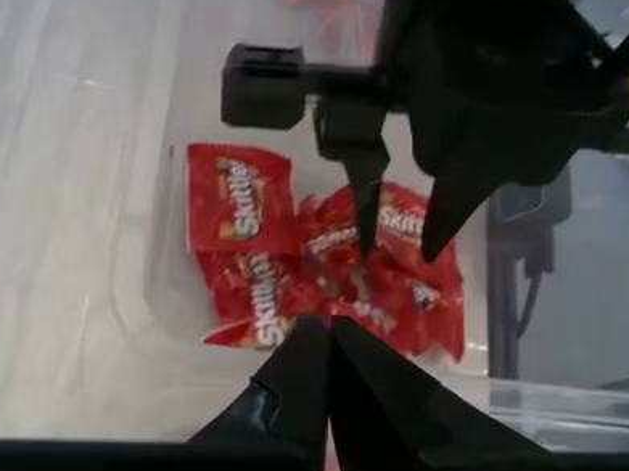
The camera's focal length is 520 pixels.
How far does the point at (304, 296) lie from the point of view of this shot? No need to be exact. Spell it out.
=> three hundred twenty millimetres
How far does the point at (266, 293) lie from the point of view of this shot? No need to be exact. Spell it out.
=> three hundred thirteen millimetres
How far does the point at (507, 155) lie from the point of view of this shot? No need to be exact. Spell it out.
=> one hundred eighty-one millimetres
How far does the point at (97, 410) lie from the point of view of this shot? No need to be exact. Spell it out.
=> two hundred seventy-nine millimetres
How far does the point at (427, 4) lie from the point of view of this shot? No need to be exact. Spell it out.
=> one hundred ninety-three millimetres
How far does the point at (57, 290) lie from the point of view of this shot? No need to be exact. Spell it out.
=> two hundred ninety-one millimetres
